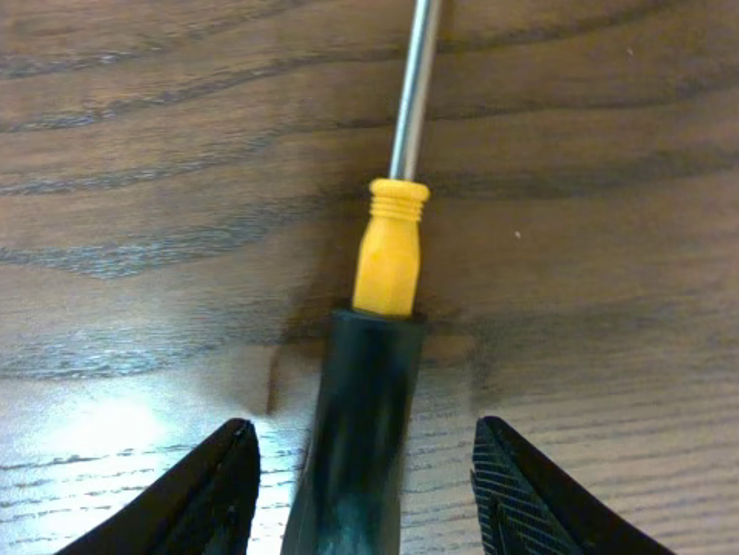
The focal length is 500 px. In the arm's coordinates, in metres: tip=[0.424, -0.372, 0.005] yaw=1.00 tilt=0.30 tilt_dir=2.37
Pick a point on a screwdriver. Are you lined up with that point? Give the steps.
Screwdriver: at (347, 501)
Spot straight below the gripper: (356, 458)
Error right in the picture ≈ -0.001 m
Error up in the picture ≈ -0.006 m
Picture right, in the arm's axes = (cos(yaw), sin(yaw)) = (cos(1.00), sin(1.00)) = (0.540, 0.841)
Picture up, in the arm's axes = (-sin(yaw), cos(yaw)) = (-0.841, 0.540)
Move = error right · picture right + error up · picture up = -0.001 · (0.540, 0.841) + (-0.006) · (-0.841, 0.540) = (0.005, -0.004) m
New position = tip + move = (0.424, -0.372) + (0.005, -0.004) = (0.429, -0.376) m
Length of the move = √(0.005² + (-0.004)²) = 0.006 m
Lined up (within 0.02 m)? 0.006 < 0.02, so yes
